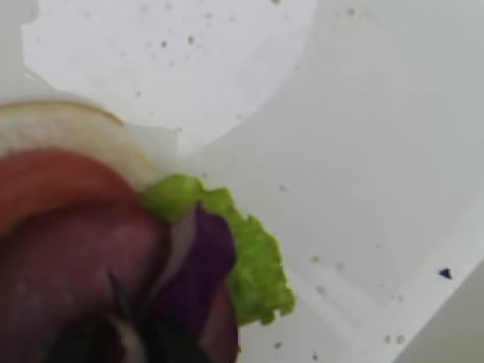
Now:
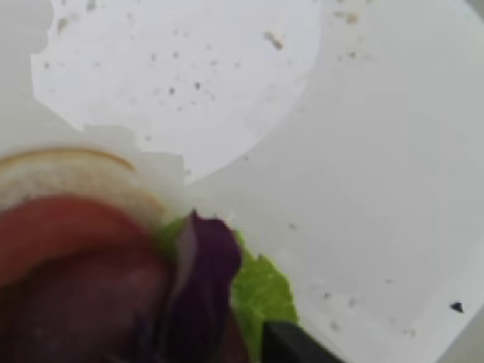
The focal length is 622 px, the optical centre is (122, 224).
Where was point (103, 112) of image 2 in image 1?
[92, 65]
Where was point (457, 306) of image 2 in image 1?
[446, 272]
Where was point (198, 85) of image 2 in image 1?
[191, 40]
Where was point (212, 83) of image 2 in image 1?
[206, 37]
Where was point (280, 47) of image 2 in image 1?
[278, 2]
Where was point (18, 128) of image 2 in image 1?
[2, 78]
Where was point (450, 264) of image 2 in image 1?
[440, 231]
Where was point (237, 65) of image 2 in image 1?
[232, 19]
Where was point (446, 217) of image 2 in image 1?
[438, 183]
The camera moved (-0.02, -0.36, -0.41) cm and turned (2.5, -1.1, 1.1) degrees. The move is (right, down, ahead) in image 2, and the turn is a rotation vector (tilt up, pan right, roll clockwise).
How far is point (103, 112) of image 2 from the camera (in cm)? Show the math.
In image 1: (92, 65)
Lens distortion: small
Without the rotation = (92, 65) rotated by (-2.5, 1.1, -1.1) degrees = (101, 94)
Disparity in y = 94 − 112 = -18 px
Pixels from centre = 94 − 224 = -130 px
Depth = (focal length × move down − pixels from centre × move ahead) ÷ disparity = (622 × (-0.36) − (-130) × (-0.41)) ÷ (-18) = (-223.92 − 53.3) ÷ (-18) = -277.22 ÷ (-18) = 15.4 cm
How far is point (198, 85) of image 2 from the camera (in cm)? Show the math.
In image 1: (191, 40)
Lens distortion: small
Without the rotation = (191, 40) rotated by (-2.5, 1.1, -1.1) degrees = (199, 67)
Disparity in y = 67 − 85 = -18 px
Pixels from centre = 67 − 224 = -157 px
Depth = (focal length × move down − pixels from centre × move ahead) ÷ disparity = (622 × (-0.36) − (-157) × (-0.41)) ÷ (-18) = (-223.92 − 64.37) ÷ (-18) = -288.29 ÷ (-18) = 16.0 cm
